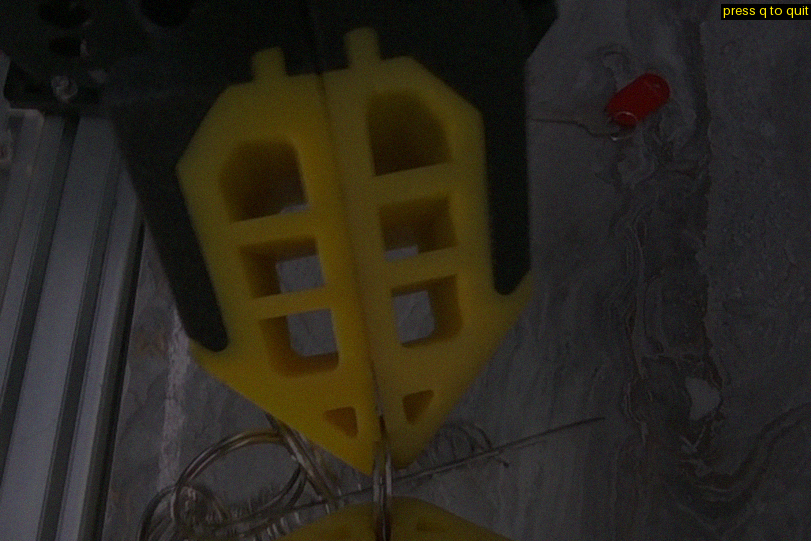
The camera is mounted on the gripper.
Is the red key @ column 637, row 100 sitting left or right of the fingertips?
The answer is right.
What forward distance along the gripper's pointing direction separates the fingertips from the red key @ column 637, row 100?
0.274 meters in the pointing direction.
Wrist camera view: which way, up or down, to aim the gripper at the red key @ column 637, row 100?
In the picture, up.
